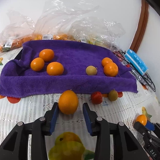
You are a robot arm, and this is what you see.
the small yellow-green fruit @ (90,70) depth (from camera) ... 16.8 cm
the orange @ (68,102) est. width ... 3.0 cm
